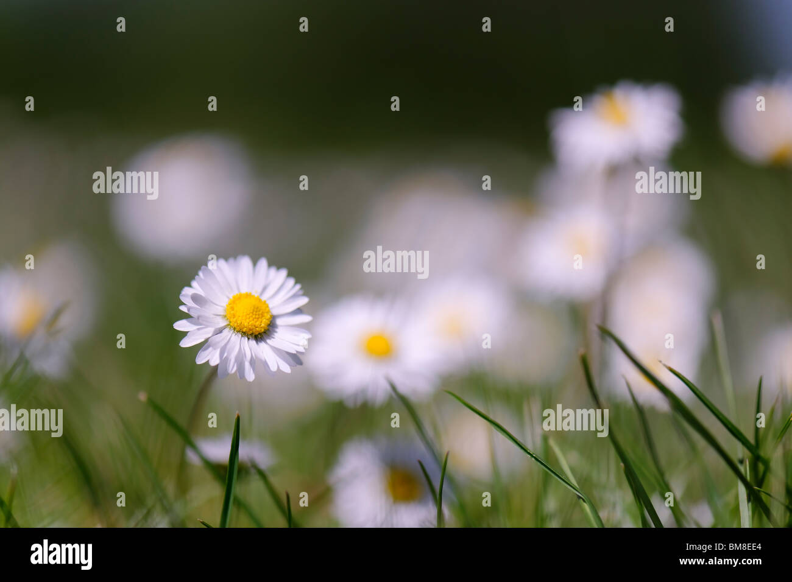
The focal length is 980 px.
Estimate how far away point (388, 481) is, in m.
0.185
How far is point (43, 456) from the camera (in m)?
0.203
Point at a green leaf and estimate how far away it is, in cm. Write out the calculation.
Pixel: (691, 420)
Edge pixels: (601, 326), (773, 522)
Size in pixels = √((773 - 601)² + (522 - 326)²) = 261 px
Actual size ≈ 4.3 cm
Depth = focal length × actual size / size in pixels = 980 × 4.3 / 261 = 16.1 cm
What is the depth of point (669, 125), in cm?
22.3
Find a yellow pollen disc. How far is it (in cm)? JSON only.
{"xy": [248, 315], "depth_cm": 16.0}
